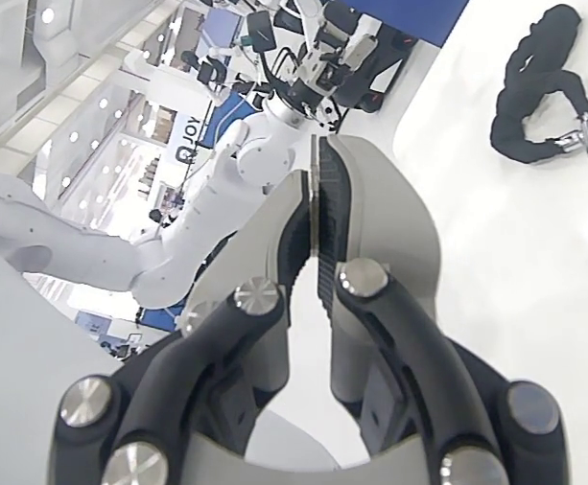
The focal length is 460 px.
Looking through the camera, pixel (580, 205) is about 15.9 in away.
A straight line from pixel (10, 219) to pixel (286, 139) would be 14.7 in long.
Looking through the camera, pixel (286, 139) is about 25.1 in away.
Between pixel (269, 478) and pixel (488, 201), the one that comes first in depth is pixel (269, 478).
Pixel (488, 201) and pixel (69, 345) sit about 19.0 in from each other.
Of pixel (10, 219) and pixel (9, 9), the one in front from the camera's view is pixel (10, 219).
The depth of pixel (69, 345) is 19.6 in.
